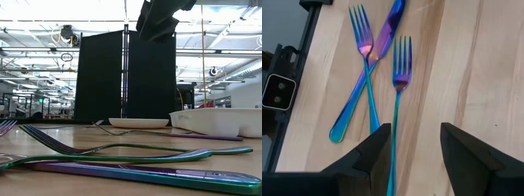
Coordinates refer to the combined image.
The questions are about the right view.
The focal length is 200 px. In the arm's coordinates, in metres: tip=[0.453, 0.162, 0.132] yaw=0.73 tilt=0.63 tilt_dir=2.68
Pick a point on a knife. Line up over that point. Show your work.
Knife: pixel (388, 22)
Spot straight below the gripper: (436, 135)
Gap right in the picture ≈ -0.059 m
Gap up in the picture ≈ 0.153 m
Picture right, in the arm's axes = (cos(yaw), sin(yaw)) = (cos(0.73), sin(0.73)) = (0.745, 0.667)
Picture up, in the arm's axes = (-sin(yaw), cos(yaw)) = (-0.667, 0.745)
Move = gap right × picture right + gap up × picture up = -0.059 × (0.745, 0.667) + 0.153 × (-0.667, 0.745) = (-0.146, 0.075) m
Goal = tip + move = (0.453, 0.162) + (-0.146, 0.075) = (0.307, 0.237) m
Length of the move = √((-0.146)² + 0.075²) = 0.164 m
Already lined up (within 0.02 m)? 0.164 ≥ 0.02, so no
